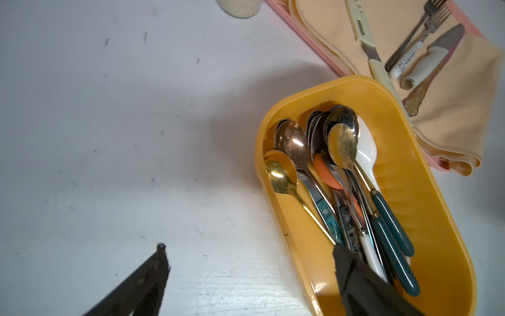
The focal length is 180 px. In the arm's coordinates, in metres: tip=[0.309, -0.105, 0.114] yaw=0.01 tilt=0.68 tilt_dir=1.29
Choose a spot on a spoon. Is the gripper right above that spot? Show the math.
Spoon: pixel (341, 136)
Spot straight below the gripper: (229, 221)
Offset right in the image ≈ 0.118 m
Offset up in the image ≈ 0.086 m
Image right, in the arm's axes = (cos(yaw), sin(yaw)) = (cos(0.01), sin(0.01)) = (1.000, 0.010)
Image up, in the arm's axes = (-sin(yaw), cos(yaw)) = (-0.010, 1.000)
Move = offset right × image right + offset up × image up = 0.118 × (1.000, 0.010) + 0.086 × (-0.010, 1.000) = (0.117, 0.087) m
Target = tip + move = (0.309, -0.105) + (0.117, 0.087) = (0.426, -0.018) m
Distance to move = √(0.117² + 0.087²) = 0.146 m
Lined up (within 0.02 m)? 0.146 ≥ 0.02, so no
